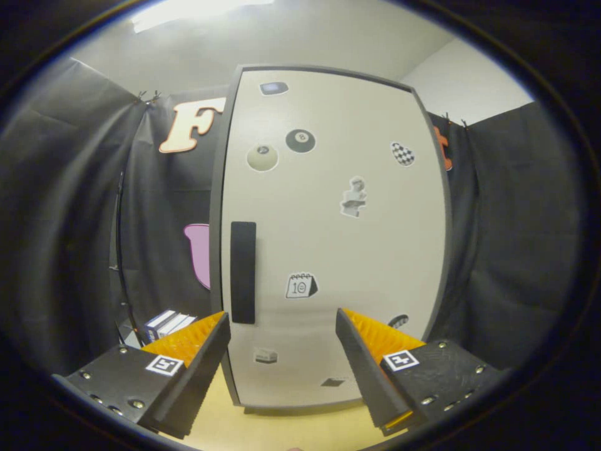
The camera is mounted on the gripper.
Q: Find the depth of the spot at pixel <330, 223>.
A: 253 millimetres
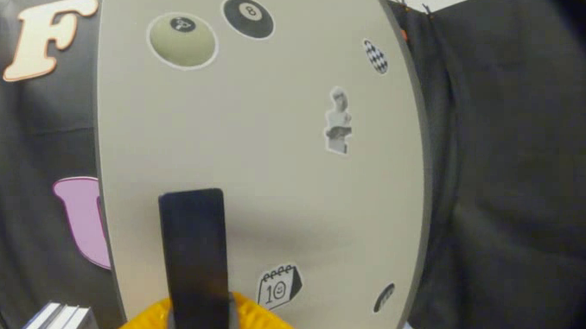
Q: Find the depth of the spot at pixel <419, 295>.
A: 954 millimetres
